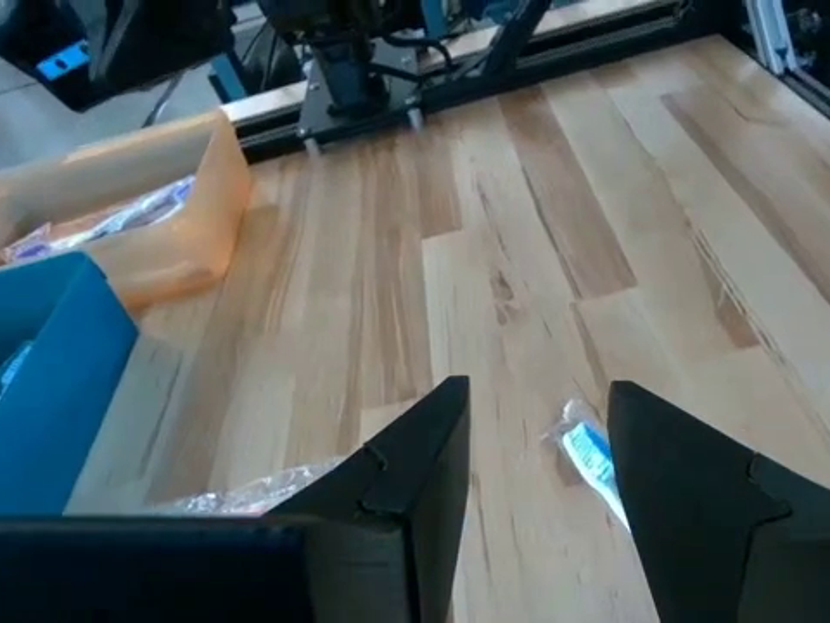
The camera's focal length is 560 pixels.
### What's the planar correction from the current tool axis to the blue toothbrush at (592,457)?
Right: 36 mm and down: 91 mm

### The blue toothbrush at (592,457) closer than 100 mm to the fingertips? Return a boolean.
False

